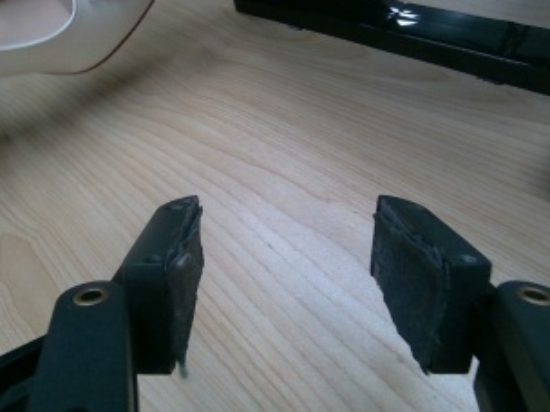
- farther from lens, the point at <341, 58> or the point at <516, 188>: the point at <341, 58>
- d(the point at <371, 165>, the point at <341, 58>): 0.09 metres
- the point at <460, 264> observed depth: 0.07 metres
